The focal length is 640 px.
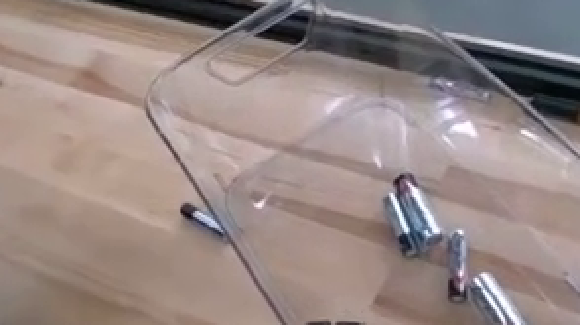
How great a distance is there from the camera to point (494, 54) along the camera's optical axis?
0.471 metres

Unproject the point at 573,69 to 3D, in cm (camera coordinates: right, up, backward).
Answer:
(19.1, 6.1, -44.6)

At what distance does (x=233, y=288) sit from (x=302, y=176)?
9.5 centimetres

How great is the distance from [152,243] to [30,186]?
131mm

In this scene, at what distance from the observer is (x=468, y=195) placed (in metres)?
0.417

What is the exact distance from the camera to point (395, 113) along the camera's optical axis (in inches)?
18.48

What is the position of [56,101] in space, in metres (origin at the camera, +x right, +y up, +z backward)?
(-0.202, 0.052, -0.559)

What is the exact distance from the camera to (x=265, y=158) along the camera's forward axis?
0.470m

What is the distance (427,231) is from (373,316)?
6.3 cm

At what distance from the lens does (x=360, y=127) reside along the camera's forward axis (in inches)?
18.48

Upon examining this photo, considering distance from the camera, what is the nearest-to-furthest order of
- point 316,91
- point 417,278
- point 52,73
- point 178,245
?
point 417,278, point 178,245, point 316,91, point 52,73

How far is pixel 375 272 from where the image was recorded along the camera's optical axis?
0.397 metres

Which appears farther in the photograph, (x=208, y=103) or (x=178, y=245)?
(x=208, y=103)

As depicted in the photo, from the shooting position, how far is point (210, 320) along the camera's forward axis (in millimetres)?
400

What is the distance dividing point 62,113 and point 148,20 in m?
0.118

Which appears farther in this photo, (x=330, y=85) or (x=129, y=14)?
(x=129, y=14)

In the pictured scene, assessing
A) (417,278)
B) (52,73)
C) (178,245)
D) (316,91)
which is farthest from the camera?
(52,73)

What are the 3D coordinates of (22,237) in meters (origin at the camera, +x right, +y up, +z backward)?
(-0.202, -0.057, -0.475)

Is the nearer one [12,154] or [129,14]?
[12,154]

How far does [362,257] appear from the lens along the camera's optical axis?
40.6 centimetres

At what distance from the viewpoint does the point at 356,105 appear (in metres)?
0.481

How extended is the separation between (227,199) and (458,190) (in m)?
0.158

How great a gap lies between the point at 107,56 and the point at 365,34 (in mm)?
232
